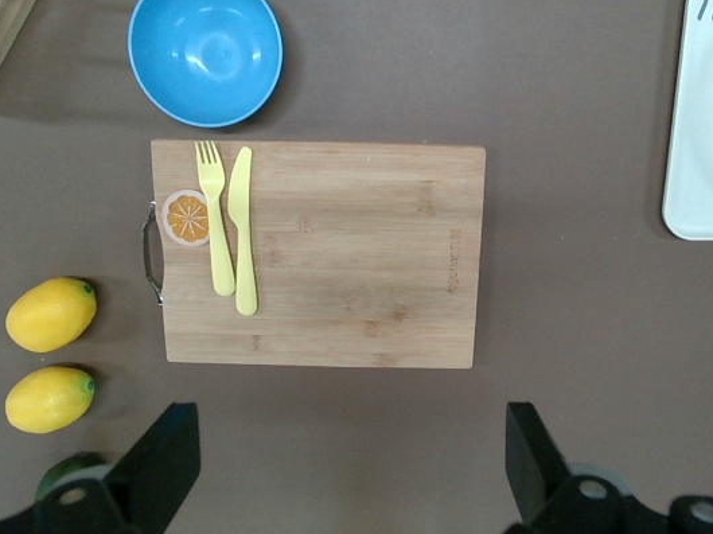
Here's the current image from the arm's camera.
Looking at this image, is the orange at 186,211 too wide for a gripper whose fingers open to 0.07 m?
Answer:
no
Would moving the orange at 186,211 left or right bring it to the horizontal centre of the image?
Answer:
right
